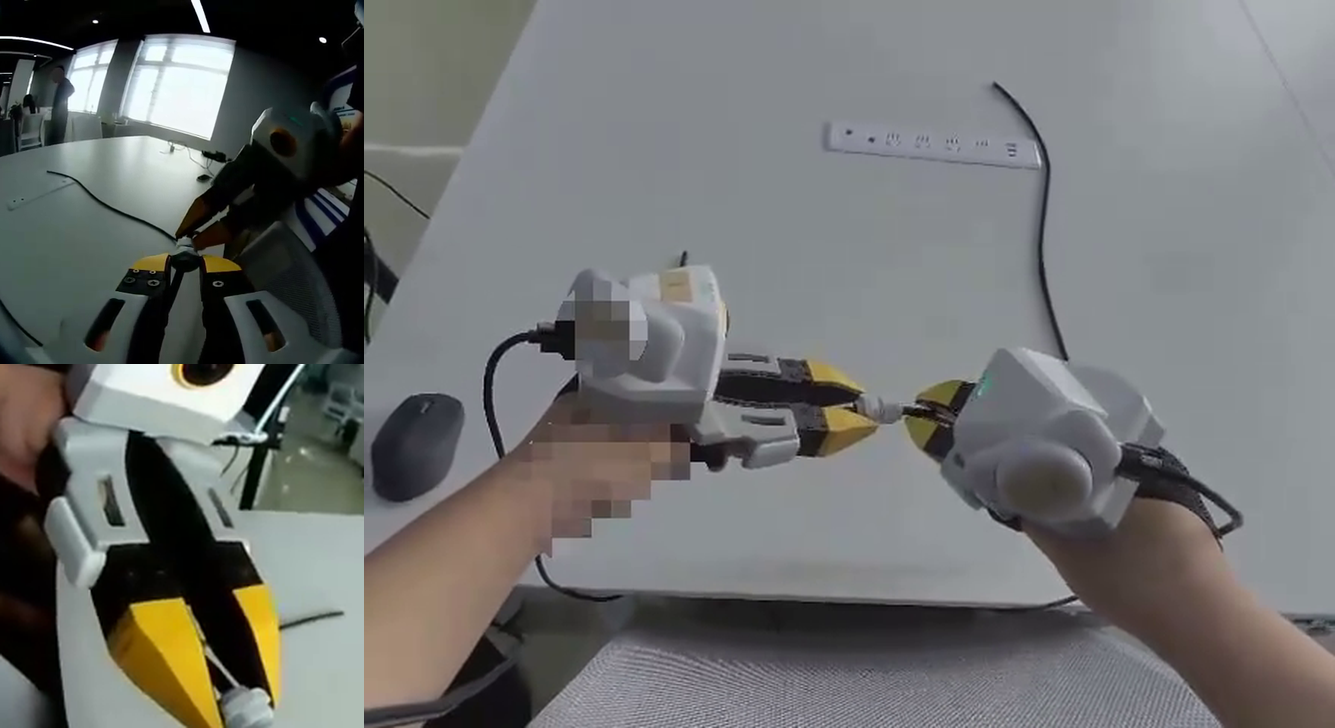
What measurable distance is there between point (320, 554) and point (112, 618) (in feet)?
1.73

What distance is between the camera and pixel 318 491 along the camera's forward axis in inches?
115.45

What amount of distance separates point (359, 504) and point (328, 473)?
0.65 metres

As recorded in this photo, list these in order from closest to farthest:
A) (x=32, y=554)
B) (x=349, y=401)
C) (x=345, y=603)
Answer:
(x=345, y=603) → (x=32, y=554) → (x=349, y=401)

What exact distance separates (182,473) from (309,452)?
13.336ft

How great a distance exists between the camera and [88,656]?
1.160 ft

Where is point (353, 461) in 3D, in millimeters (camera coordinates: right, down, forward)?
(2020, -1139, 3911)

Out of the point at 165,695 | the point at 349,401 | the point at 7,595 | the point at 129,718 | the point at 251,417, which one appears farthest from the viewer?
the point at 349,401

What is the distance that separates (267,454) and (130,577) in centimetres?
72.0

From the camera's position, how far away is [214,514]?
0.509 feet

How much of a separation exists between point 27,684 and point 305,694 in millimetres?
303

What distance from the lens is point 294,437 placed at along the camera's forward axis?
418.1 cm

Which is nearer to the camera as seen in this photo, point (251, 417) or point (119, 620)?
point (119, 620)

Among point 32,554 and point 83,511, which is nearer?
point 83,511

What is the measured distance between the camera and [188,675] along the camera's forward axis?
0.344ft

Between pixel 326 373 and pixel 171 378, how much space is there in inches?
223.84

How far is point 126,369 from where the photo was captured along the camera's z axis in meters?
0.13

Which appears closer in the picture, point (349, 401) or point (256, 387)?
point (256, 387)

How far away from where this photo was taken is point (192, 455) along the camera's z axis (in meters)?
0.17

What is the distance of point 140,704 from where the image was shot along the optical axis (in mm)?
310

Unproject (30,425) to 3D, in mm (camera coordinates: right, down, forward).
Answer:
(-79, -62, 157)

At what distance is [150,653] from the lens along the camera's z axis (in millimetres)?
105

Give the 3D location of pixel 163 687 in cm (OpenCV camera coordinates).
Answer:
(-0.7, 4.5, 10.6)
